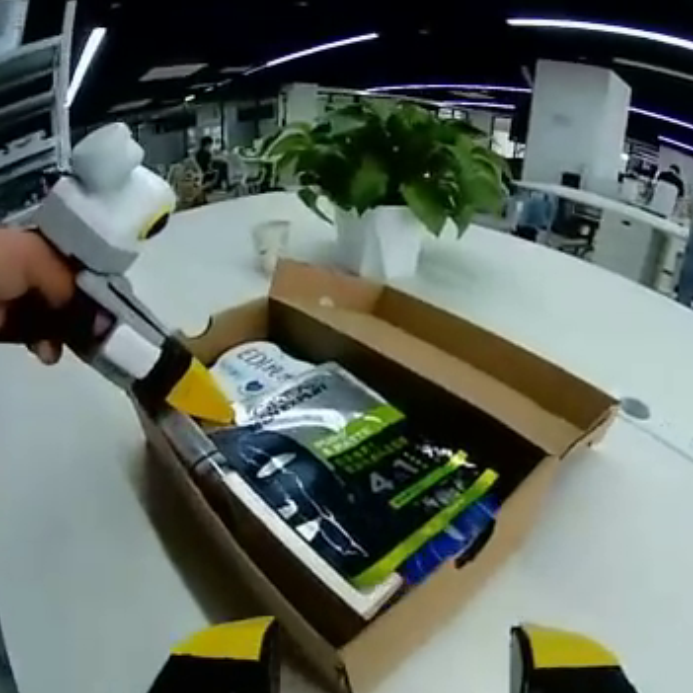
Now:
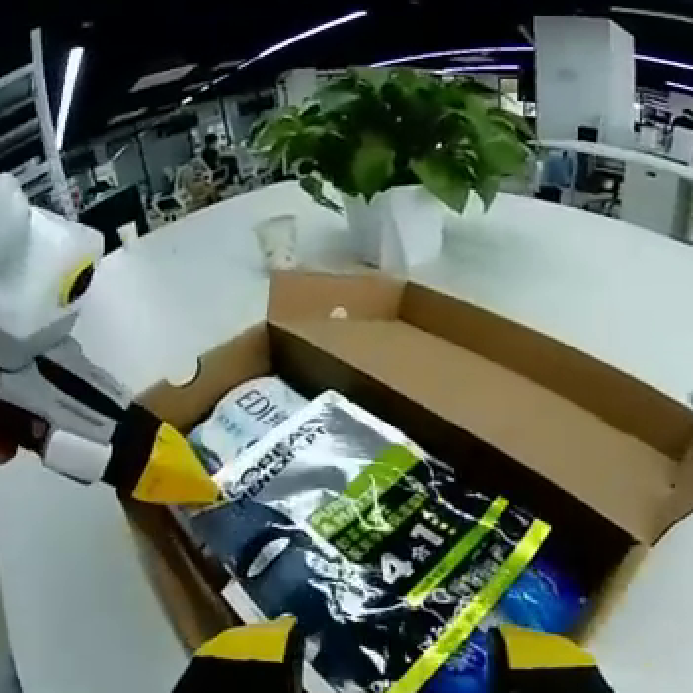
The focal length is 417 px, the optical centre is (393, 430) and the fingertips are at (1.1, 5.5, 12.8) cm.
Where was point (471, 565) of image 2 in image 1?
[440, 489]
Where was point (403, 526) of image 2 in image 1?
[387, 458]
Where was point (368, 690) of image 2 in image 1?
[347, 557]
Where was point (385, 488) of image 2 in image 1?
[374, 432]
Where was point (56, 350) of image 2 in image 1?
[116, 279]
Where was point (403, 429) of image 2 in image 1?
[385, 395]
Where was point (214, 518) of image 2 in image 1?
[227, 435]
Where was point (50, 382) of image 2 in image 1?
[115, 295]
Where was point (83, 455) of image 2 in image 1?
[139, 351]
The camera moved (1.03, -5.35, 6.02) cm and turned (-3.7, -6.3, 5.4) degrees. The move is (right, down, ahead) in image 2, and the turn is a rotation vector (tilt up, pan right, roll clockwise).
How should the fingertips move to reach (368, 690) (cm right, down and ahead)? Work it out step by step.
In image 1: (347, 557)
Lens distortion: too large to triangulate
Depth by eye ≈ 13.5 cm
Right of the camera ≈ -0.9 cm
Down from the camera ≈ 9.8 cm
Offset = (right, down, depth) - fingertips = (-0.9, 9.8, 13.5) - (1.1, 5.5, 12.8) = (-2.0, 4.3, 0.7) cm
Between the fingers? no
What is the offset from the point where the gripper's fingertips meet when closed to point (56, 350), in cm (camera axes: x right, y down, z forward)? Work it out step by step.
In image 1: (116, 279)
Lens distortion: too large to triangulate
Depth by eye ≈ 16.6 cm
Right of the camera ≈ -18.0 cm
Down from the camera ≈ -4.3 cm
Offset = (right, down, depth) - fingertips = (-18.0, -4.3, 16.6) - (1.1, 5.5, 12.8) = (-19.1, -9.8, 3.8) cm
Between the fingers? no
